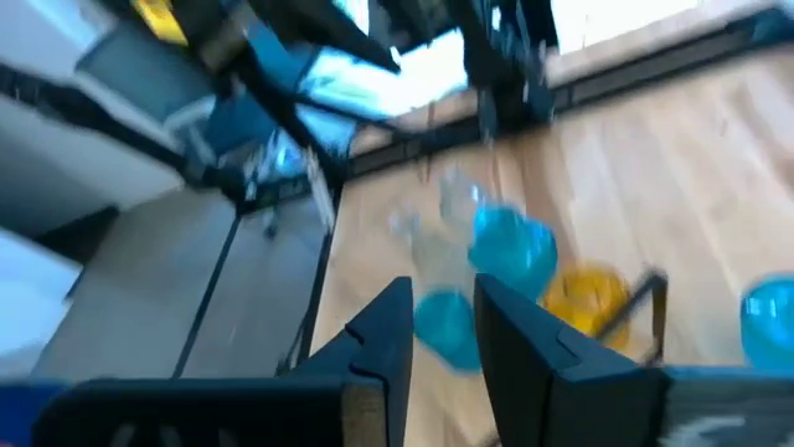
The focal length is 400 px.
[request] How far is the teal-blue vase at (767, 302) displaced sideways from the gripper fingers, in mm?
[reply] Right by 276 mm.
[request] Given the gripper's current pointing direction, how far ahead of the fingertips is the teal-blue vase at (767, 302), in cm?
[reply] 17.9 cm.
